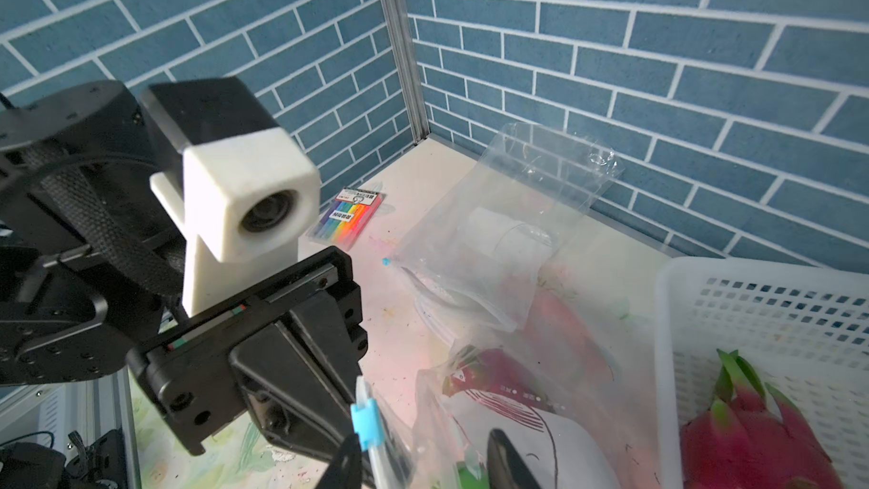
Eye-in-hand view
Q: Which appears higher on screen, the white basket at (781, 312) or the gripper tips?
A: the white basket at (781, 312)
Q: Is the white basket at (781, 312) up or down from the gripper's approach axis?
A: down
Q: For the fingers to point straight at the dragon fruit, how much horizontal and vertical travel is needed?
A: 24.2 centimetres right and 14.2 centimetres down
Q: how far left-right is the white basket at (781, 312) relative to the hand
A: 36.0 centimetres right
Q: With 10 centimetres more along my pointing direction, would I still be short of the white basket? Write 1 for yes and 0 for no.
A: 1
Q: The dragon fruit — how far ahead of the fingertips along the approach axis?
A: 7.6 centimetres
